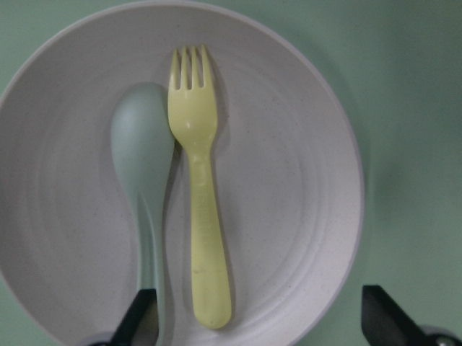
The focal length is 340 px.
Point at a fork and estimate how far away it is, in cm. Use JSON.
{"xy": [193, 118], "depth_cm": 17.3}
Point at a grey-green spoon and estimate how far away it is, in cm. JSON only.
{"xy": [141, 138], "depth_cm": 17.4}
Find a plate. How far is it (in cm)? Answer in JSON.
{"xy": [287, 165], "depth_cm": 18.6}
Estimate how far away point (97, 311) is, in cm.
20.4
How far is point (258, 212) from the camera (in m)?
0.19
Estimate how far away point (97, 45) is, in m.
0.17
